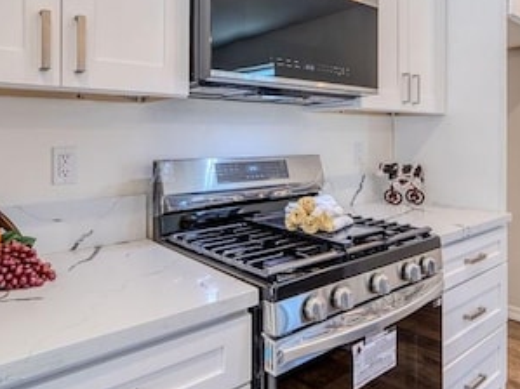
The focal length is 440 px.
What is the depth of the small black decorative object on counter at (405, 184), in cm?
234.0
